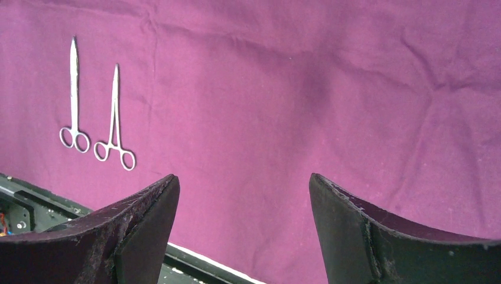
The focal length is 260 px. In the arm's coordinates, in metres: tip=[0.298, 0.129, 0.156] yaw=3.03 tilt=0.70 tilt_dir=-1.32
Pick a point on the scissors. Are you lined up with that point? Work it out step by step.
Scissors: pixel (75, 132)
Where the gripper would land if it went straight down: (282, 136)
Error right in the picture: about -0.302 m
Error up in the picture: about -0.015 m
Picture right, in the arm's axes = (cos(yaw), sin(yaw)) = (cos(3.03), sin(3.03)) = (-0.994, 0.111)
Picture up, in the arm's axes = (-sin(yaw), cos(yaw)) = (-0.111, -0.994)
Move = error right * picture right + error up * picture up = -0.302 * (-0.994, 0.111) + (-0.015) * (-0.111, -0.994) = (0.302, -0.019) m
Goal = tip + move = (0.298, 0.129) + (0.302, -0.019) = (0.600, 0.110) m
Length of the move = sqrt(0.302^2 + (-0.019)^2) = 0.303 m
Lined up (within 0.02 m)? 0.303 >= 0.02, so no
